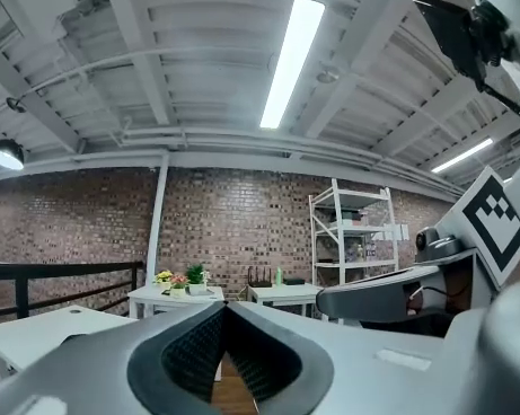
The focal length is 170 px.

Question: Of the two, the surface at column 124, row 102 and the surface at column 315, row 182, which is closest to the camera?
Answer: The surface at column 124, row 102.

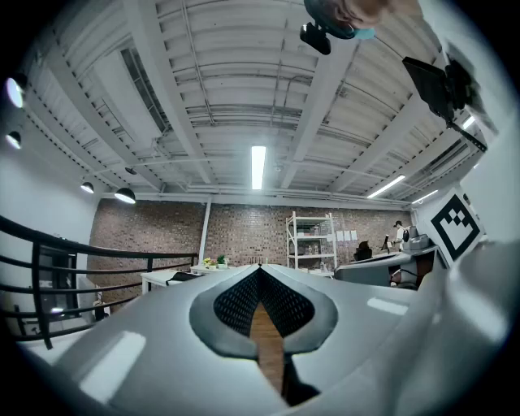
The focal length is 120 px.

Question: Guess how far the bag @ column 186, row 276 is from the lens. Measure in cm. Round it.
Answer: Depth: 107 cm.

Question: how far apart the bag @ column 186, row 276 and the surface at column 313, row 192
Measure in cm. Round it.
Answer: Best guess: 307 cm.

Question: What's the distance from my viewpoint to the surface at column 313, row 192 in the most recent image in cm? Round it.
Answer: 297 cm from the camera.

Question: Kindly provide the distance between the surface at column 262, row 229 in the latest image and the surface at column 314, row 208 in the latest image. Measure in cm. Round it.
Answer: Somewhere around 165 cm.

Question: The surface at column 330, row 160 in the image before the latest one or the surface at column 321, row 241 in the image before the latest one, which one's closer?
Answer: The surface at column 321, row 241 in the image before the latest one is the nearer one.

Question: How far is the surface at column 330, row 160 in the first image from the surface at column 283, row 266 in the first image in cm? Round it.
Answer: About 192 cm.

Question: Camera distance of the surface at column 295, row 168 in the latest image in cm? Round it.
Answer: 220 cm or so.

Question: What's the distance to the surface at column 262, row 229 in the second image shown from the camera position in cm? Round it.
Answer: About 310 cm from the camera.

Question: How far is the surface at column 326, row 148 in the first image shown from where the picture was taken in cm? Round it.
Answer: Roughly 239 cm from the viewpoint.

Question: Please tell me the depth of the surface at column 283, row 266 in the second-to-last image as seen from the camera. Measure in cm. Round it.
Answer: Somewhere near 218 cm.

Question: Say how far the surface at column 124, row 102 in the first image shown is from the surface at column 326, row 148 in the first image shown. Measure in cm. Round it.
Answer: That's roughly 281 cm.

